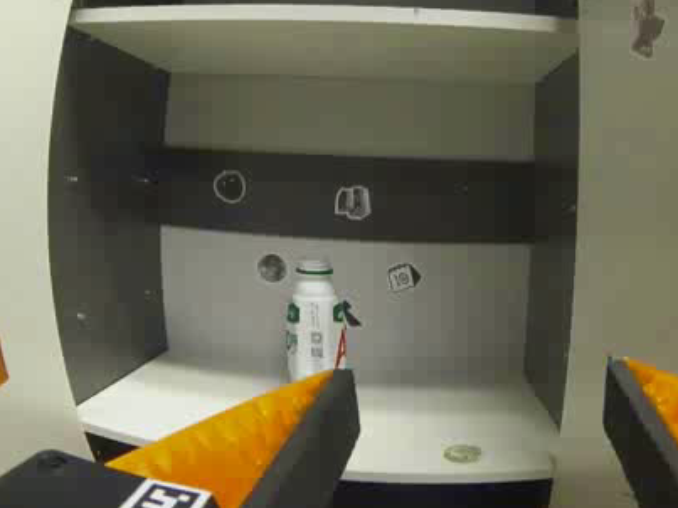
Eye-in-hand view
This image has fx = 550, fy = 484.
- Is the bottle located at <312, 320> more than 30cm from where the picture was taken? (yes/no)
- yes
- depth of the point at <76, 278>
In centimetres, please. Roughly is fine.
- approximately 51cm
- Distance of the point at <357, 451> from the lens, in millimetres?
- approximately 497mm
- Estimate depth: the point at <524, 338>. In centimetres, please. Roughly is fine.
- approximately 66cm
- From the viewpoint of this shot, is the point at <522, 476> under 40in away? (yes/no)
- yes
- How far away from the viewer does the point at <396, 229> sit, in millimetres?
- approximately 649mm
